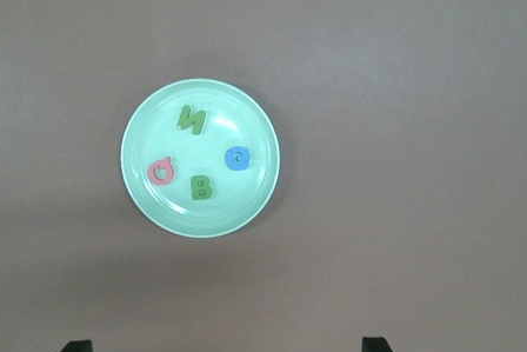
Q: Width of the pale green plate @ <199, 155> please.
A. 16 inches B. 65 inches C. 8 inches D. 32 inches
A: C.
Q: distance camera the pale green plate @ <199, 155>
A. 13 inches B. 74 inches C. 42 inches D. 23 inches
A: D.
